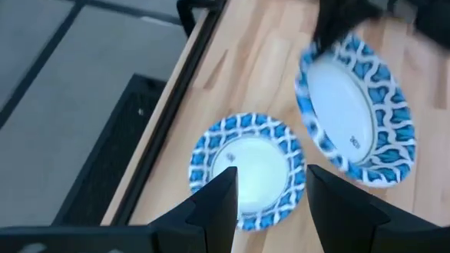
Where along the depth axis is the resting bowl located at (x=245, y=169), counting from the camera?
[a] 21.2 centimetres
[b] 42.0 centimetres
[b] 42.0 centimetres
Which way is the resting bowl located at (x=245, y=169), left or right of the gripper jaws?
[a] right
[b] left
[b] left
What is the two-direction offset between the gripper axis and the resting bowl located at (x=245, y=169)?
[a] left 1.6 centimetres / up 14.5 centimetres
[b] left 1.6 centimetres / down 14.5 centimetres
[b] left 1.6 centimetres / down 14.5 centimetres
